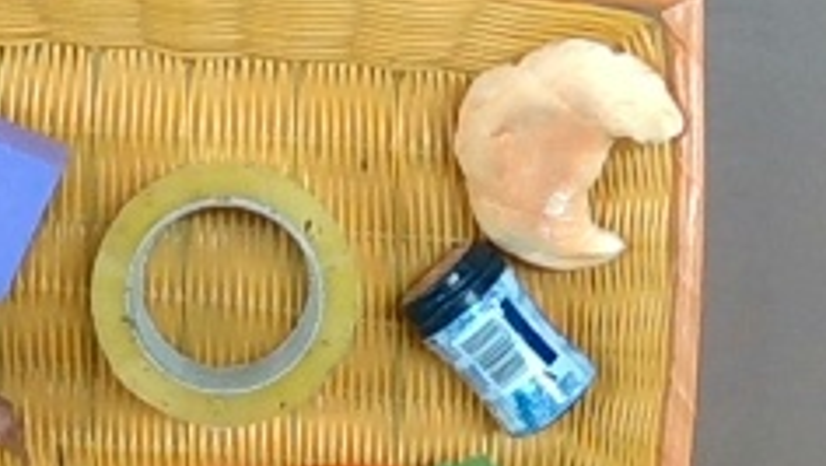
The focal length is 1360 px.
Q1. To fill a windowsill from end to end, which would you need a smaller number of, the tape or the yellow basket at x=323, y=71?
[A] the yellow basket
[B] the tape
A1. A

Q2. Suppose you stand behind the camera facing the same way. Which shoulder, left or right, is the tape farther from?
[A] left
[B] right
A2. B

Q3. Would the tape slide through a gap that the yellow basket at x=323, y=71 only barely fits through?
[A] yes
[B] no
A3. A

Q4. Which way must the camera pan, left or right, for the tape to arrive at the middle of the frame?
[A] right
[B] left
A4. B

